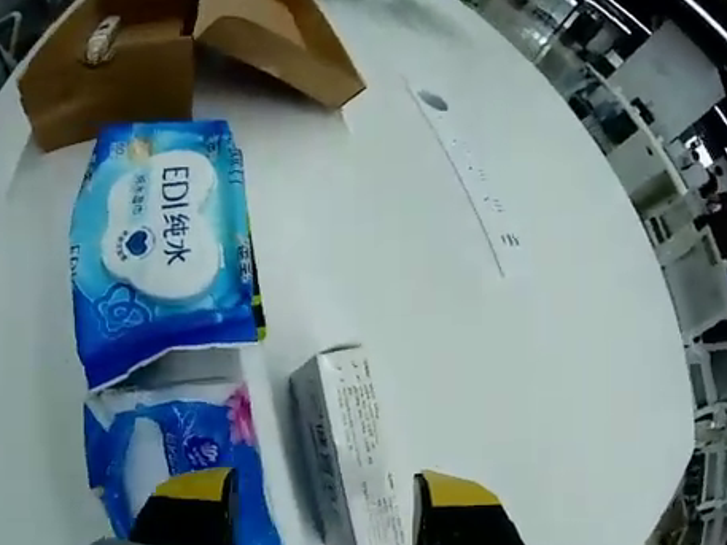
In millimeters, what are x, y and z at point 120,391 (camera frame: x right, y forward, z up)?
(-117, 124, -55)

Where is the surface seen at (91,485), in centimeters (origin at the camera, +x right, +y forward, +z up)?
(-12.1, 9.1, -9.3)

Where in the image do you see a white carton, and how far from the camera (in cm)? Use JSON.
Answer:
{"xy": [349, 456], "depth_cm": 13.0}

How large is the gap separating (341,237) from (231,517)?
20.7 centimetres

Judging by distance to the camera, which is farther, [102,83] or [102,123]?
[102,123]

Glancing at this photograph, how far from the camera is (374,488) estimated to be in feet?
0.42

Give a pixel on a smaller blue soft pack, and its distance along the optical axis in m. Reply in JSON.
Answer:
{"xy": [174, 456], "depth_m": 0.105}

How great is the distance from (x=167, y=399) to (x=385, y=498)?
111 mm

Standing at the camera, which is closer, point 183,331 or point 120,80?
point 183,331

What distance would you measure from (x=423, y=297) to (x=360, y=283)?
52mm

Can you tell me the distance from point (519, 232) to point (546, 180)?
162 mm

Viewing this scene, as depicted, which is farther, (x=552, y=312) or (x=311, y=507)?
(x=552, y=312)

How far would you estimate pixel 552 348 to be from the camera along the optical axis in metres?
0.29

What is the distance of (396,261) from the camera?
0.26 m

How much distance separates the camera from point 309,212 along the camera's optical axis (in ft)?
0.83

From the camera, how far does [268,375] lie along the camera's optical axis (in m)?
0.19

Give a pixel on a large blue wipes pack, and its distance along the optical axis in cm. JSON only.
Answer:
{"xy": [164, 251], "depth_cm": 16.4}

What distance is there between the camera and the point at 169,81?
0.21m

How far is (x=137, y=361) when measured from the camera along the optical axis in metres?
0.13

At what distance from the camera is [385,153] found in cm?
31.5

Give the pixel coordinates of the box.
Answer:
(142,43)
